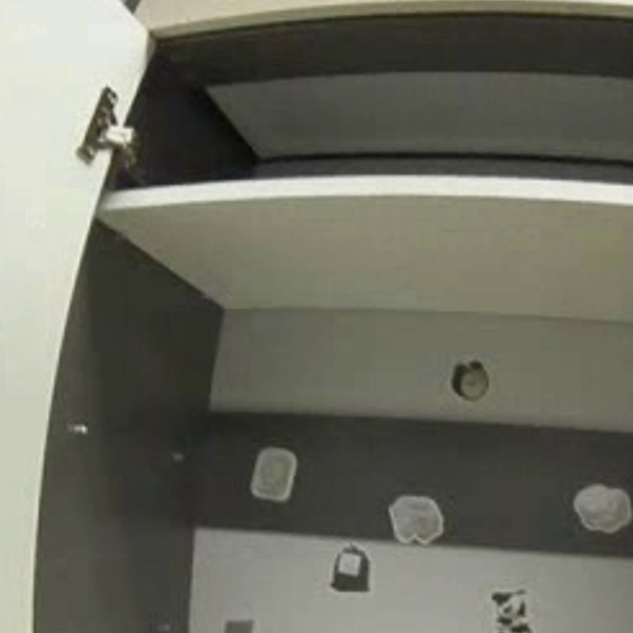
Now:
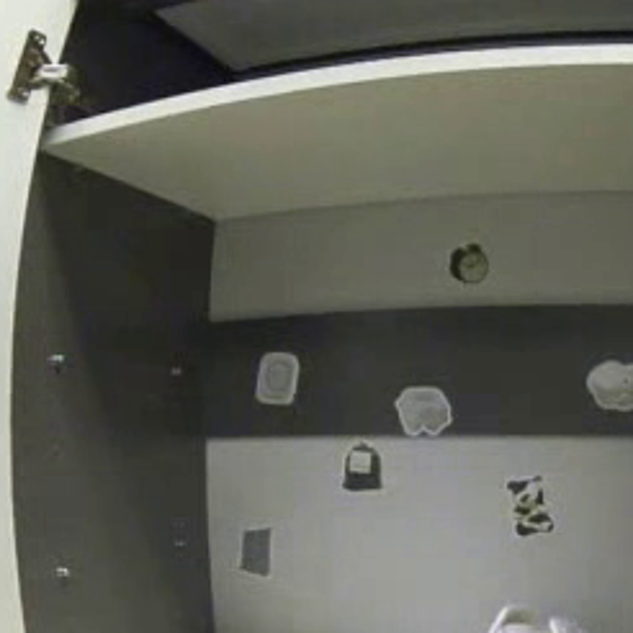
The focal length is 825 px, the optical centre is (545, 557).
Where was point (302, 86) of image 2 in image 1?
[353, 190]
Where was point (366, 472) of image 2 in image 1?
[355, 573]
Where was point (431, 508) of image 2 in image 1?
[415, 612]
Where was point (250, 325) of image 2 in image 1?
[249, 418]
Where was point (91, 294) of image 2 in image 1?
[115, 368]
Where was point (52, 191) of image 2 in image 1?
[98, 257]
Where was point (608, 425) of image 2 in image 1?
[591, 545]
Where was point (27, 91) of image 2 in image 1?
[93, 150]
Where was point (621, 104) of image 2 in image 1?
out of view
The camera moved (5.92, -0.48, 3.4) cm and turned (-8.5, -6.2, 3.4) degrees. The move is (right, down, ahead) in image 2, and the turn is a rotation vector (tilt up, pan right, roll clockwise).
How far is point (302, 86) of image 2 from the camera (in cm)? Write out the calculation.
Match in image 1: (353, 190)
Lens distortion: too large to triangulate
Depth by eye ≈ 37.7 cm
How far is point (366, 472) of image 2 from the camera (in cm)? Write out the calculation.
Match in image 1: (355, 573)
Lens distortion: too large to triangulate
Depth by eye ≈ 69.2 cm
